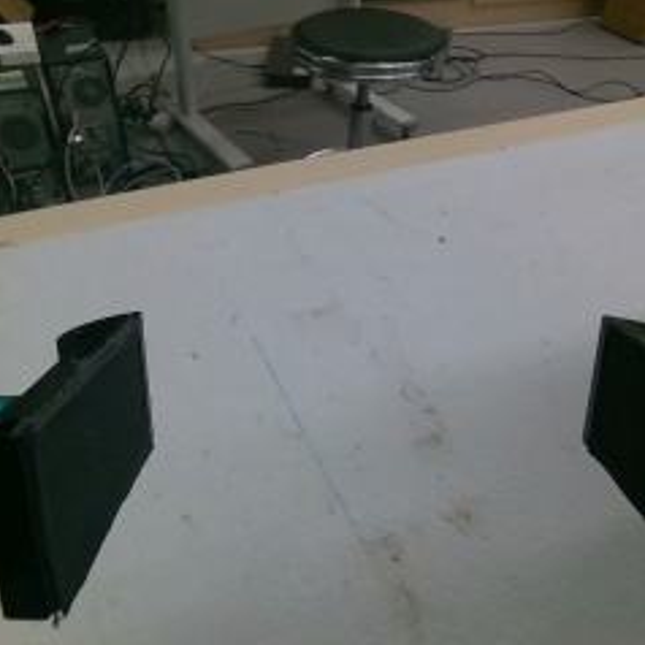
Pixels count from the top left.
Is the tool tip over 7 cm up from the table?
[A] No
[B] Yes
[B] Yes

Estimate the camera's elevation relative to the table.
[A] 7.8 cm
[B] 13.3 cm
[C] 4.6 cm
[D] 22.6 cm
[D] 22.6 cm

